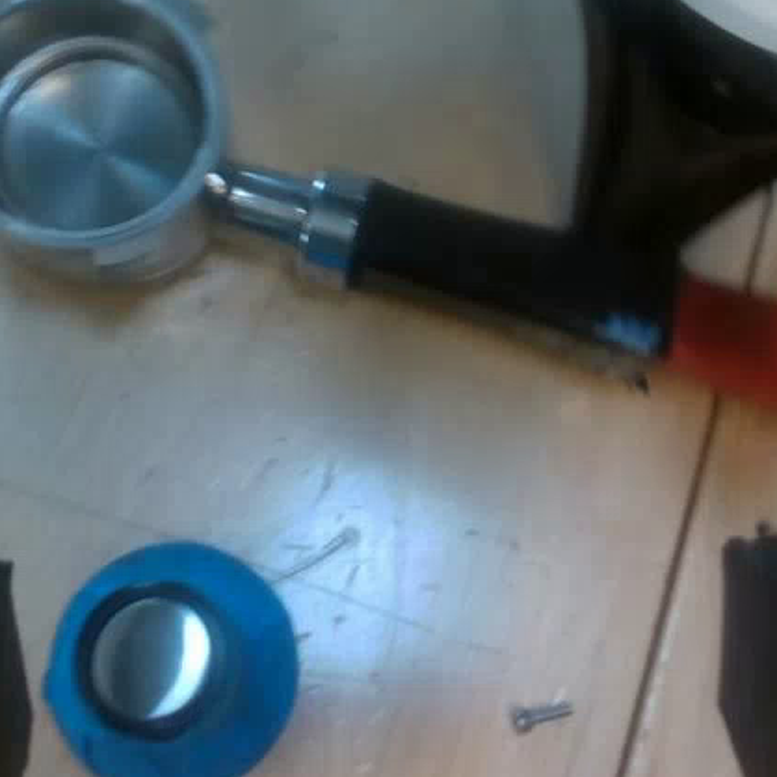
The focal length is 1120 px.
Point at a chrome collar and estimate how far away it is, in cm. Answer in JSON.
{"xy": [287, 222], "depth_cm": 24.9}
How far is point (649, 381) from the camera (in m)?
0.267
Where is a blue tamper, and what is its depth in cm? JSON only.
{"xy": [171, 664], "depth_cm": 21.3}
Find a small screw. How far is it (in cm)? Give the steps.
Pixel: (539, 716)
Edges: (512, 721), (572, 711)
Size in pixels = sqrt((572 - 512)^2 + (721 - 711)^2) = 61 px
Real size ≈ 1.3 cm
Distance = focal length * real size / size in pixels = 1120 * 1.3 / 61 = 23.9 cm
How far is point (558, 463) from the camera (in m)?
0.260
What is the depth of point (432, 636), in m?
0.247
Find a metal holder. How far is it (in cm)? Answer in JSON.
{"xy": [82, 121], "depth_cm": 24.6}
